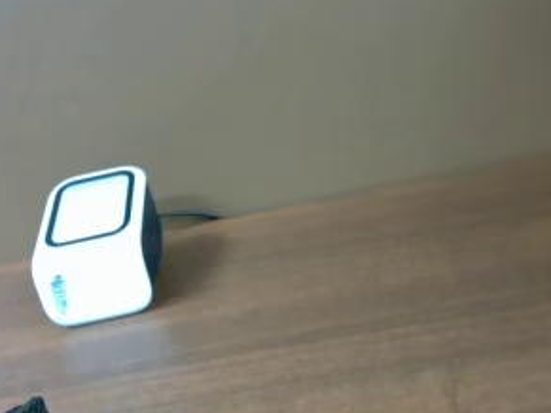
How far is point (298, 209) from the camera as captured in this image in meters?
0.63

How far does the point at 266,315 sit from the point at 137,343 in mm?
99

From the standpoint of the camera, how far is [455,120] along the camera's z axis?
59.9cm

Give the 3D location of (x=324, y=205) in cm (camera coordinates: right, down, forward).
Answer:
(5.2, -0.1, 62.1)

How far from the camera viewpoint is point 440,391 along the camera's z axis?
1.151 ft

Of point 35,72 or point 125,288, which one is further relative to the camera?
point 35,72

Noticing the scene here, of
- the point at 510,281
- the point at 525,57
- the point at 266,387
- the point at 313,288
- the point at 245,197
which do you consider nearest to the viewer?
the point at 266,387

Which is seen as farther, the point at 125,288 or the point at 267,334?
the point at 125,288

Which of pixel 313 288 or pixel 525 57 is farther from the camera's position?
pixel 525 57

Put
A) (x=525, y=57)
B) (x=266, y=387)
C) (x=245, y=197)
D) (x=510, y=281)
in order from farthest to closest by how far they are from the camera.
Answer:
1. (x=245, y=197)
2. (x=525, y=57)
3. (x=510, y=281)
4. (x=266, y=387)

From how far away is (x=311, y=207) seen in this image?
62.3cm

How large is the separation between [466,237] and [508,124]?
165 millimetres

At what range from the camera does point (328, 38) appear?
571mm

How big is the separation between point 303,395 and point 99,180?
0.29 meters

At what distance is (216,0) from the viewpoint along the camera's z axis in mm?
560

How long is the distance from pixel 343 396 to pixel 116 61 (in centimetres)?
37.9

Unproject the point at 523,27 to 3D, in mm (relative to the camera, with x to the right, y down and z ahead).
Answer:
(236, -170, 560)

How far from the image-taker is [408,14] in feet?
1.84

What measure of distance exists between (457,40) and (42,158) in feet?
1.36

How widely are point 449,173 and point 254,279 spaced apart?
242mm

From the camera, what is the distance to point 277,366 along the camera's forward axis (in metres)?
0.41

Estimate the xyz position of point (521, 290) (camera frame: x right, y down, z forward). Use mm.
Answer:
(175, 60, 418)

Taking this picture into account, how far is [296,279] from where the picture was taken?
506mm
